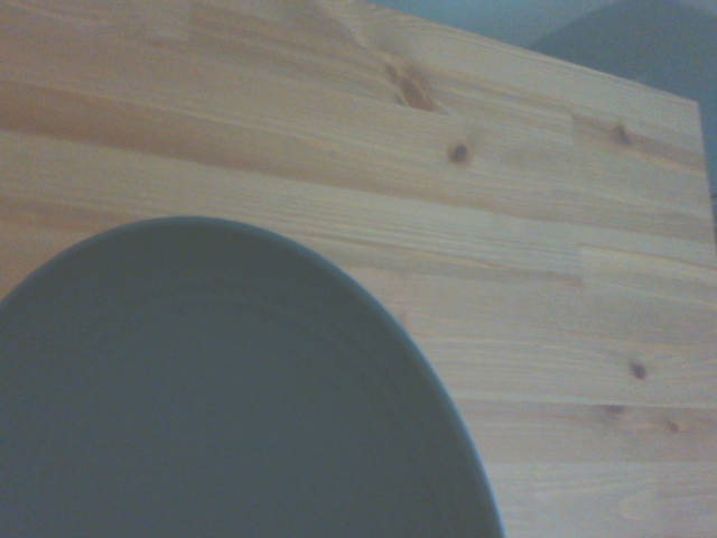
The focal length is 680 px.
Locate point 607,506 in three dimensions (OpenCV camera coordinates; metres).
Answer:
(0.195, 0.177, 0.529)

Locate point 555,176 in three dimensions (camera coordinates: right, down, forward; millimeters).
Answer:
(173, -87, 590)

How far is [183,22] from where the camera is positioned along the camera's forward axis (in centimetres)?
46.5

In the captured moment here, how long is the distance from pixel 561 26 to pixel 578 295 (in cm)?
60.2

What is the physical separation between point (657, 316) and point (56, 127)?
1.654ft

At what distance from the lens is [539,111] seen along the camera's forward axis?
0.602 m

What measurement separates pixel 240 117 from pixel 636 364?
38.6cm

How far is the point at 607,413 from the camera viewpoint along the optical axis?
1.818ft

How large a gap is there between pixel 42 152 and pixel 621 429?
473 mm

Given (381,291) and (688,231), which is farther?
(688,231)

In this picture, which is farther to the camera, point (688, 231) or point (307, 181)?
point (688, 231)

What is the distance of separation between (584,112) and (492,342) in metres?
0.252

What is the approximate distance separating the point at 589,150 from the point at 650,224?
0.090 m

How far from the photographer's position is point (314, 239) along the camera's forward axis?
470mm

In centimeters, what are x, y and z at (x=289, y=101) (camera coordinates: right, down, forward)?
(-4.7, -12.6, 48.8)

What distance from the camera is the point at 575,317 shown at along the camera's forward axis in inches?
22.14

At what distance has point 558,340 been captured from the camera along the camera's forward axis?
1.798 feet

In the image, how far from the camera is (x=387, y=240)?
1.630 ft

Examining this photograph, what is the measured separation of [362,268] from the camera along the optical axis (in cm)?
48.2

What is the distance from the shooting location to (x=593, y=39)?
1040mm
